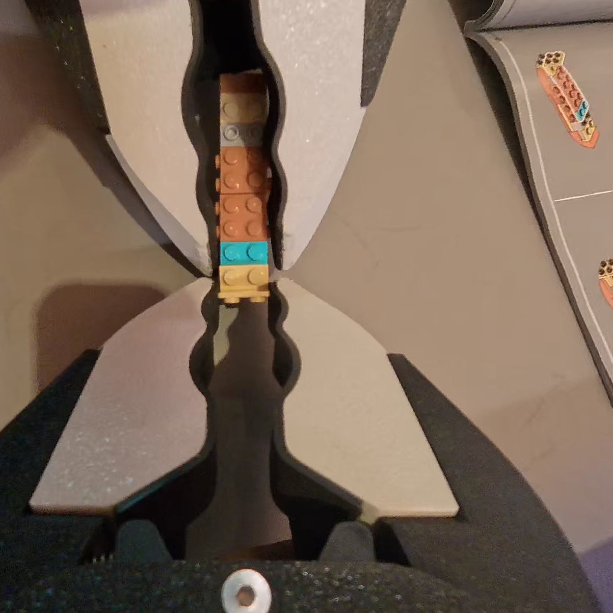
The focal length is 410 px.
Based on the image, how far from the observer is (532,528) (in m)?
0.067

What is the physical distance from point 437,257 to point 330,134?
3.57 inches

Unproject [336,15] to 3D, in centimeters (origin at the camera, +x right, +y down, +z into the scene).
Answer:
(0.6, -7.1, 10.4)

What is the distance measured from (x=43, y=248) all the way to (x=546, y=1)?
25.1 centimetres

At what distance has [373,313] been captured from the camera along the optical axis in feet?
0.568

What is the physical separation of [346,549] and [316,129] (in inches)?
4.00

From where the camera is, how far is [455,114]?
0.694 feet

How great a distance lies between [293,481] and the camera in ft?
0.232

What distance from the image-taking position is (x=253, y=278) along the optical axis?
0.131 m

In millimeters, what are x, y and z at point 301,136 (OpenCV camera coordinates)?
(-2, -48, 117)

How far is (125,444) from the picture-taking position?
68 millimetres

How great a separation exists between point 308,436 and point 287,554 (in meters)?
0.090

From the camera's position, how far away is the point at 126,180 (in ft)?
0.503

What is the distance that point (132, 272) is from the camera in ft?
0.479

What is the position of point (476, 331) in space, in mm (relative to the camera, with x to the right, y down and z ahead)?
(70, 11, 186)

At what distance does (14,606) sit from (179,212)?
0.333 feet

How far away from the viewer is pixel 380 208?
186 mm
